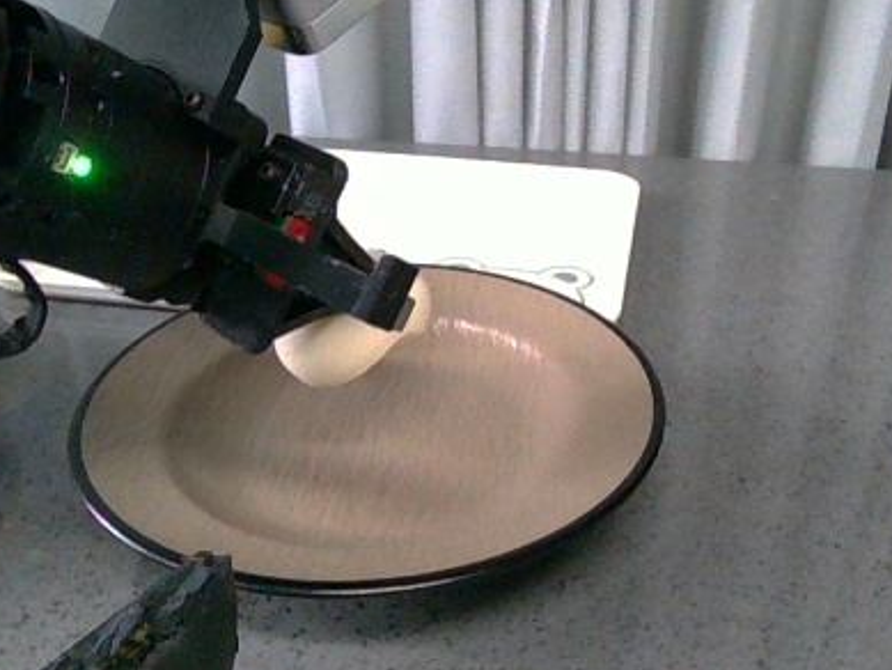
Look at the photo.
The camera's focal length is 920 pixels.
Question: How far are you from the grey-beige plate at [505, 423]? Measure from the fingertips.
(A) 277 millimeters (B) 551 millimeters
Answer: (A)

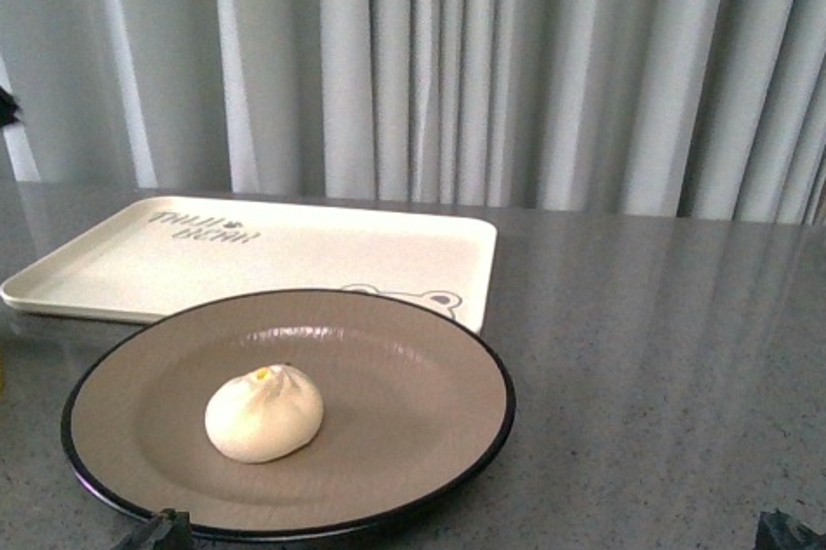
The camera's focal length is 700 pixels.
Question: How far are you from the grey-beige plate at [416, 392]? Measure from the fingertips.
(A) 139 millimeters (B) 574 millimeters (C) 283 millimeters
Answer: (C)

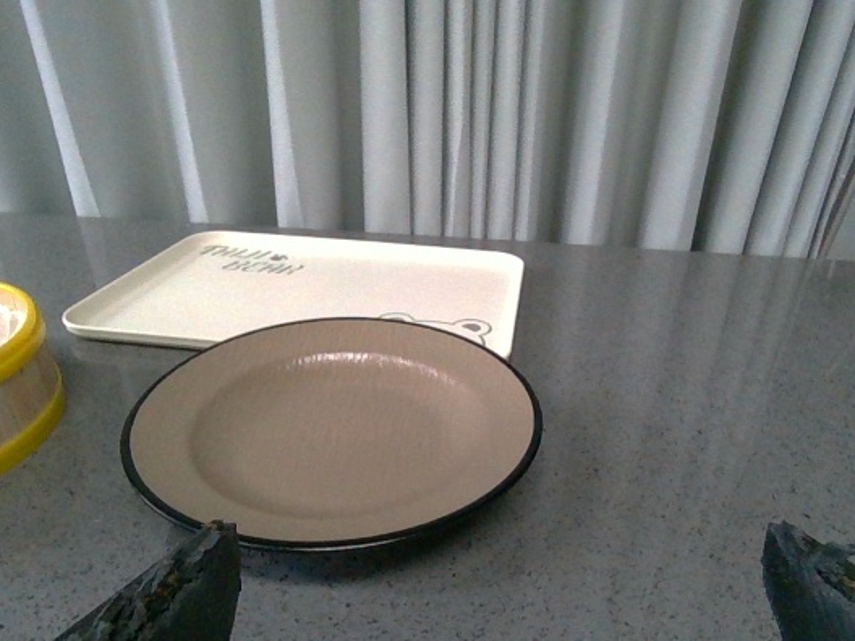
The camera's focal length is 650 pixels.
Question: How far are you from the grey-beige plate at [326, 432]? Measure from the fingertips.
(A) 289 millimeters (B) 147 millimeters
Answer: (A)

